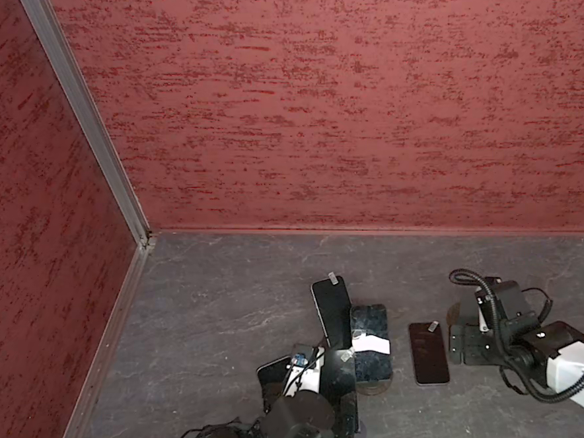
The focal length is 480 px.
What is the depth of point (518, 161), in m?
1.092
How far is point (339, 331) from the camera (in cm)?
98.5
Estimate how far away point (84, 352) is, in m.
1.028
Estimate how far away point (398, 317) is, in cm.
107.7
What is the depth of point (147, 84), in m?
0.957
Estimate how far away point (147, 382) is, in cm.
96.5
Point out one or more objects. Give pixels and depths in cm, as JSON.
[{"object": "pink edged phone", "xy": [429, 344], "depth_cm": 102.2}]
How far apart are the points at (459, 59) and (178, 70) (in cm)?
54.0
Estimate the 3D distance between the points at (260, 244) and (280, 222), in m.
0.086
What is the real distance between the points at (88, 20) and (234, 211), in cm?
49.5
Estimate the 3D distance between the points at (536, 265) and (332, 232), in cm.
51.5
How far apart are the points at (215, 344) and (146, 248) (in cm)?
37.9
